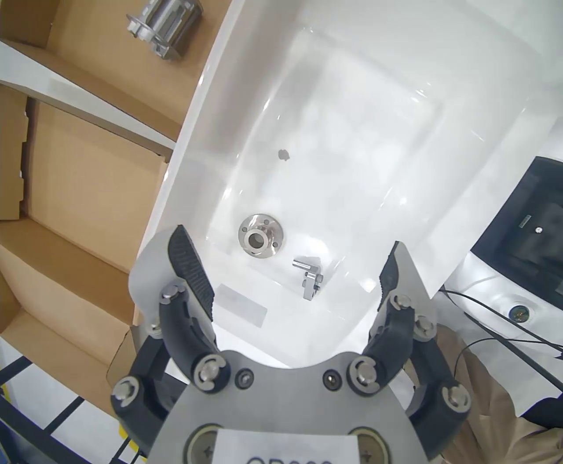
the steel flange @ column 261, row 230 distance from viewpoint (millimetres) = 251
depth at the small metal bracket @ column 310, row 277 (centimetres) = 25.1
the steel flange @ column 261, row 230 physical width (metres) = 0.058
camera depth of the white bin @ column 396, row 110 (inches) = 8.1
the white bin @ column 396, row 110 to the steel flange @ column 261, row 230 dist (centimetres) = 18.9
